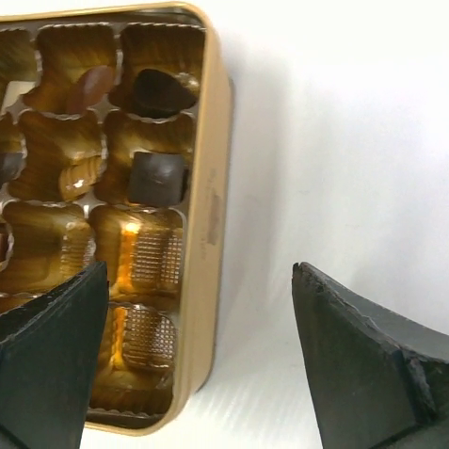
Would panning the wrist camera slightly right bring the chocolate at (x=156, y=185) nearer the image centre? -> No
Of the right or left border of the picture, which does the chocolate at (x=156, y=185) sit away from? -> Right
